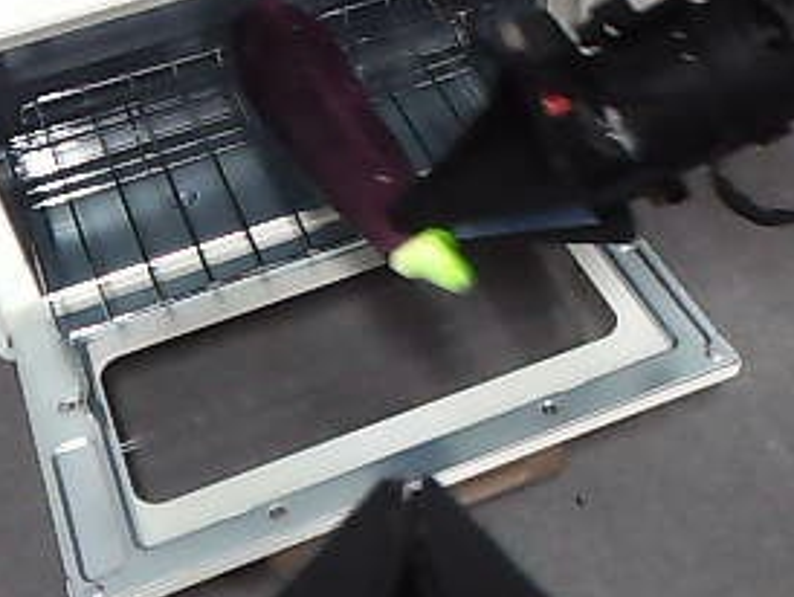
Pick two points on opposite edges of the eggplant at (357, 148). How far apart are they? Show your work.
True size ≈ 4.0 cm
Endpoints: (311, 176), (388, 130)
Apparent size = √((388 − 311)² + (176 − 130)²) = 90 px
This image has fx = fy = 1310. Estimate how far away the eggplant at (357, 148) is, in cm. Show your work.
Depth = focal length × true size ÷ apparent size = 1310 × 4.0 ÷ 90 = 58.2 cm
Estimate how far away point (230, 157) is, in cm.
68.6
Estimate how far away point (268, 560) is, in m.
0.561
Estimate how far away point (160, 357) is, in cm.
64.7
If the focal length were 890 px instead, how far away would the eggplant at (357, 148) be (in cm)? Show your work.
Depth = focal length × true size ÷ apparent size = 890 × 4.0 ÷ 90 = 39.6 cm
